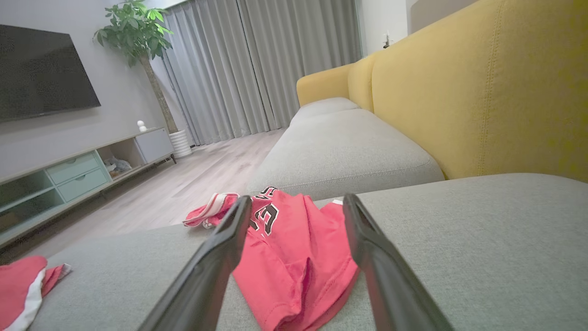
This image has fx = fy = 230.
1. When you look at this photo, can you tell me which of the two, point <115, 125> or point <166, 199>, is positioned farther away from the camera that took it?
Point <115, 125>.
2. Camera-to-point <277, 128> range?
3.61 m.
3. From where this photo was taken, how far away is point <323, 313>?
0.21 m.
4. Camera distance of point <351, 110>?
1.44 m.
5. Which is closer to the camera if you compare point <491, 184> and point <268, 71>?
Point <491, 184>.
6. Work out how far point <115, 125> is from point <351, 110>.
2.61 m.
